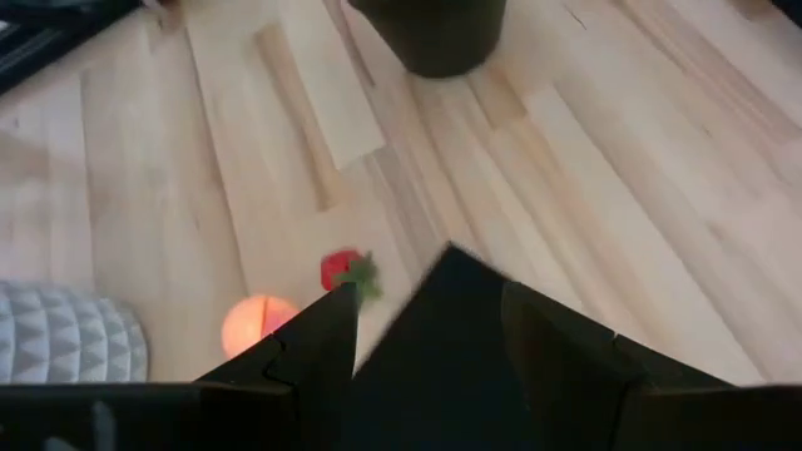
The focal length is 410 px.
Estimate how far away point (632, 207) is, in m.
0.239
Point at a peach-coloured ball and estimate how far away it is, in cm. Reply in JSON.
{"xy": [260, 313], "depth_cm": 23.7}
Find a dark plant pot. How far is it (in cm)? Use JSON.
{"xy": [441, 33], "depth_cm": 24.6}
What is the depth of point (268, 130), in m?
0.338
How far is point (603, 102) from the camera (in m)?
0.263
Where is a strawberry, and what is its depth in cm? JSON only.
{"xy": [346, 267], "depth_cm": 24.8}
